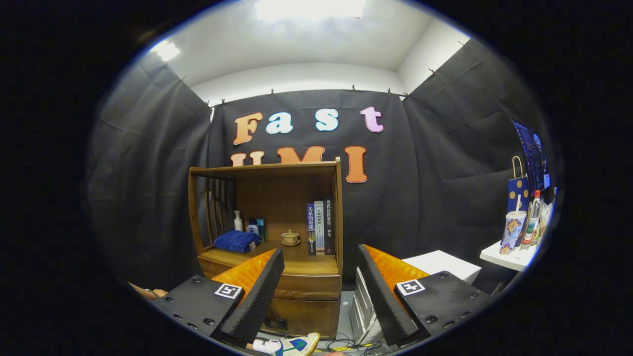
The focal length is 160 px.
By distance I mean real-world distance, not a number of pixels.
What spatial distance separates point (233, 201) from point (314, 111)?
1.010m

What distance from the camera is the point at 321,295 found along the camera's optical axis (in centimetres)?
43.1

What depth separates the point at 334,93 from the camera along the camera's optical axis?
4.082ft

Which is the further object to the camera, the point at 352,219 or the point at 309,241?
the point at 352,219

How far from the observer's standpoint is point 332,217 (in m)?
0.624

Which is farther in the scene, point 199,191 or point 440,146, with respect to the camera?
point 199,191

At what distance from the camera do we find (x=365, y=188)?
3.936 ft

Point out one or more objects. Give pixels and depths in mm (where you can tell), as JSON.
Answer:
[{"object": "wooden cabinet", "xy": [267, 247]}, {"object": "teacup", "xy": [290, 238], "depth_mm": 724}, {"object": "blue towel", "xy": [236, 241], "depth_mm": 609}]

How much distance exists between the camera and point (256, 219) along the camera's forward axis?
32.91 inches

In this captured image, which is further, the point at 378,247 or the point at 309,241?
the point at 378,247

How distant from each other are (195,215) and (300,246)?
509 mm

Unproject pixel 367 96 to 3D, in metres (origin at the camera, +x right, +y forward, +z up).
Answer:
(0.434, 1.240, 0.936)

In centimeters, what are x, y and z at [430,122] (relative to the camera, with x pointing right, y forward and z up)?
(93.1, 102.9, 59.4)

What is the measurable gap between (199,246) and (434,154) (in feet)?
5.344

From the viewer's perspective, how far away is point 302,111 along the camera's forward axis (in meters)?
1.233

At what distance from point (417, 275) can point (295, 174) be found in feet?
2.110

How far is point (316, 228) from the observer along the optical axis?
2.048 feet

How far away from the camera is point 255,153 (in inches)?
47.86
